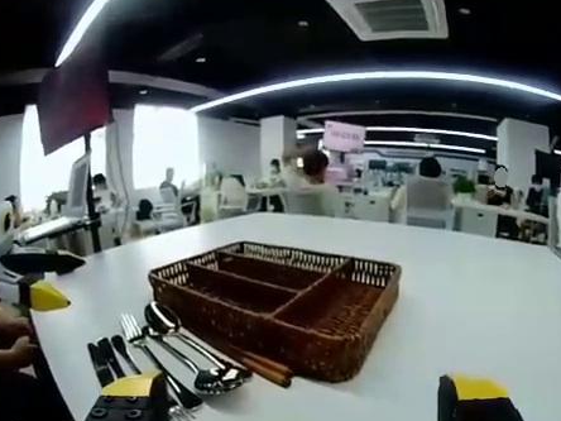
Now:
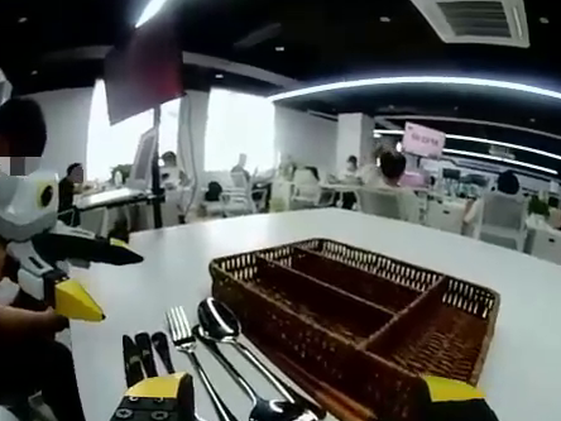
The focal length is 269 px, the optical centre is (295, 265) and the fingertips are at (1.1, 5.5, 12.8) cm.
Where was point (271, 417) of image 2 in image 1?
[209, 380]
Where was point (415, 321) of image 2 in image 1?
[325, 298]
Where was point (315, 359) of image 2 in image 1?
[239, 336]
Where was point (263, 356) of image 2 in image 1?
[199, 340]
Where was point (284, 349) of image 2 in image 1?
[216, 332]
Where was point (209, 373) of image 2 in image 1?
[160, 359]
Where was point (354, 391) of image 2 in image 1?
[272, 354]
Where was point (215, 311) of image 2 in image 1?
[158, 312]
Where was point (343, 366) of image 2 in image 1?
[261, 337]
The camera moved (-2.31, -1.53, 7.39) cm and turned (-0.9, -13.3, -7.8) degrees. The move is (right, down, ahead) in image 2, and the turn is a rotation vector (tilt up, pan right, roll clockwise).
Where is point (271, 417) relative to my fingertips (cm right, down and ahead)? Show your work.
Same point in image 1: (209, 380)
Lens distortion: too large to triangulate
Depth by eye ≈ 16.6 cm
Right of the camera ≈ -1.7 cm
Down from the camera ≈ 10.7 cm
From the fingertips = (right, down, depth) - fingertips = (-1.7, 10.7, 16.6) - (1.1, 5.5, 12.8) = (-2.8, 5.2, 3.8) cm
Would the fingertips close on that exact spot? no
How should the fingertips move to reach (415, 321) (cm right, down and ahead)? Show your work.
Same point in image 1: (325, 298)
Lens distortion: too large to triangulate
Depth by eye ≈ 29.7 cm
Right of the camera ≈ 14.5 cm
Down from the camera ≈ 6.8 cm
From the fingertips = (right, down, depth) - fingertips = (14.5, 6.8, 29.7) - (1.1, 5.5, 12.8) = (13.4, 1.3, 16.9) cm
Would the fingertips close on that exact spot? no
